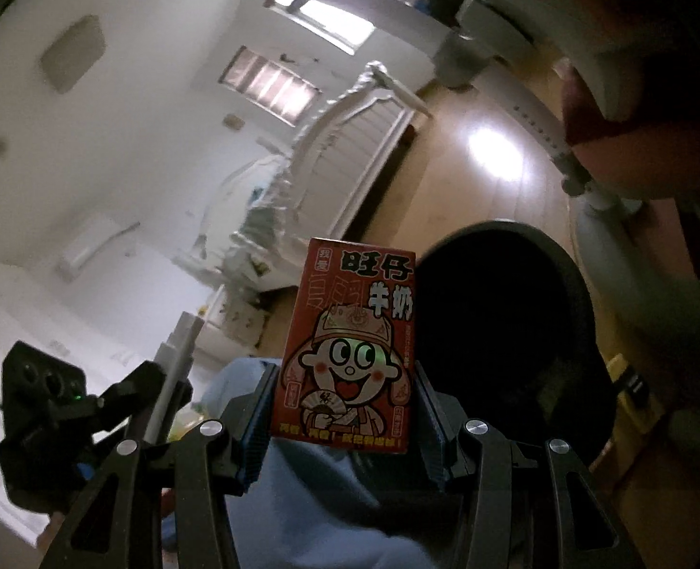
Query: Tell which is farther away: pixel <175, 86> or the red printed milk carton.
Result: pixel <175, 86>
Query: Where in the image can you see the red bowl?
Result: I can't see the red bowl here.
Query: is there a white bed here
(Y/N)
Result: Y
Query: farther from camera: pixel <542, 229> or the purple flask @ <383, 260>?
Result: I don't see any purple flask in this image.
